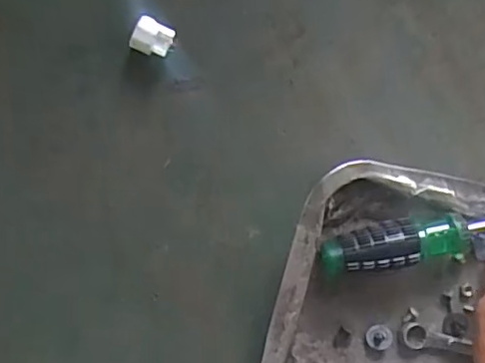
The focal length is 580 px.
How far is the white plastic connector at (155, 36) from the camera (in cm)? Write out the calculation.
Endpoints: (134, 27), (171, 46)
Physical span: about 3.0 cm
Span in the image = sqrt((171 - 134)^2 + (46 - 27)^2) = 42 px
Depth = focal length * physical span / span in the image = 580 * 3.0 / 42 = 41.4 cm
